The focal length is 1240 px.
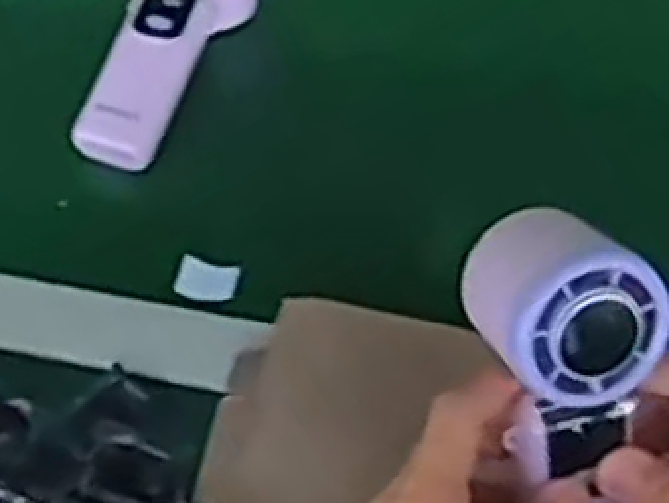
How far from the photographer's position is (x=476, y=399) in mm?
433

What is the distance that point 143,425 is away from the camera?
0.56 metres

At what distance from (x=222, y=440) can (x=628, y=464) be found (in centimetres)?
18.7

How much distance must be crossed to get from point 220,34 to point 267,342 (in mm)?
204

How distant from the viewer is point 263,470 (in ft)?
1.75

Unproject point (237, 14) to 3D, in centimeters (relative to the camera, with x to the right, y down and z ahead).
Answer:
(-5.5, -13.4, 70.1)

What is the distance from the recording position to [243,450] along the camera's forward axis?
0.54 meters

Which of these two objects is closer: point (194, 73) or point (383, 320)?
point (383, 320)

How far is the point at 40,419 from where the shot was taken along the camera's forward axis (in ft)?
1.82

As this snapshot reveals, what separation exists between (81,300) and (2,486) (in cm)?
10.5

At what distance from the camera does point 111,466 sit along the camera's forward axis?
54.3 cm

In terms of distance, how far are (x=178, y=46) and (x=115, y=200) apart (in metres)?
0.09

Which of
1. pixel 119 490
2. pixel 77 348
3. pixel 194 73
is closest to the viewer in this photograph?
pixel 119 490

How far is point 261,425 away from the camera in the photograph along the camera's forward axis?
0.55m

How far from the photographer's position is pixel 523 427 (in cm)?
44.6

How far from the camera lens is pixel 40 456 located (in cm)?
54.2

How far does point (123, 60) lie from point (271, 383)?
20.2cm

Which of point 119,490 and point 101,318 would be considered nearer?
point 119,490

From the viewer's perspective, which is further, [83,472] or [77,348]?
[77,348]

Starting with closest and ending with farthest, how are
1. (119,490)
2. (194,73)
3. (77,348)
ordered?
(119,490) < (77,348) < (194,73)

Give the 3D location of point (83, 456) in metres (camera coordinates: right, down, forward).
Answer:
(-0.111, 0.091, 0.545)

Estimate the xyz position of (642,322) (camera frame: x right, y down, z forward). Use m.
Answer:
(0.103, 0.024, 0.421)

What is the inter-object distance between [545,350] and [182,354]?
0.719 ft
